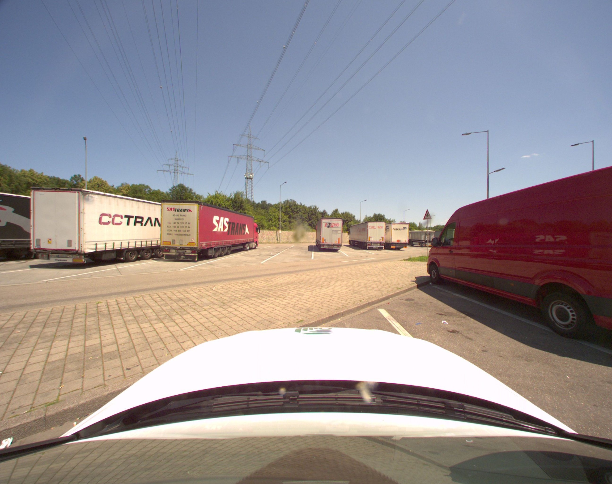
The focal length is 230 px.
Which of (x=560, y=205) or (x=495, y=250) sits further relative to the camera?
(x=495, y=250)

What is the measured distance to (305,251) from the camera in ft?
91.4

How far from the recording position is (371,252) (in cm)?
2880

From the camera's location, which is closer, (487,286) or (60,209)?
(487,286)

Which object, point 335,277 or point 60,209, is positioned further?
point 60,209

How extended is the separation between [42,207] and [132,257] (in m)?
4.71

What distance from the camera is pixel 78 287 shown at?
749cm

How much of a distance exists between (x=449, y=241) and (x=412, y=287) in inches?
79.2

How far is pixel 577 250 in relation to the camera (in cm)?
339

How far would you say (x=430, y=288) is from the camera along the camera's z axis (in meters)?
7.29

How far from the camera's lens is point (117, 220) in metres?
13.5

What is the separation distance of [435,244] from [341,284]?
348 cm

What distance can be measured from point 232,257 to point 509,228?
17.6m

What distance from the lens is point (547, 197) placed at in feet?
12.9

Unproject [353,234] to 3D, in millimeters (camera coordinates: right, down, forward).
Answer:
(8053, -1074, 43092)

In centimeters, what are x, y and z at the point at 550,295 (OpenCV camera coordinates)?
(395, 88, 376)

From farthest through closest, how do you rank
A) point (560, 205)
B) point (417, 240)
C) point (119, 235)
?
point (417, 240), point (119, 235), point (560, 205)

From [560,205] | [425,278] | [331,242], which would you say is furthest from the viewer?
[331,242]

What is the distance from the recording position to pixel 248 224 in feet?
86.2

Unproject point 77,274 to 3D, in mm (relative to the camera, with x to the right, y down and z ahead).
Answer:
(-10514, 1520, 10338)

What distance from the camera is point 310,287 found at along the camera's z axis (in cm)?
674

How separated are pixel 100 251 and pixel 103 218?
1.75m

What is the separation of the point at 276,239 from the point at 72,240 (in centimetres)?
3739
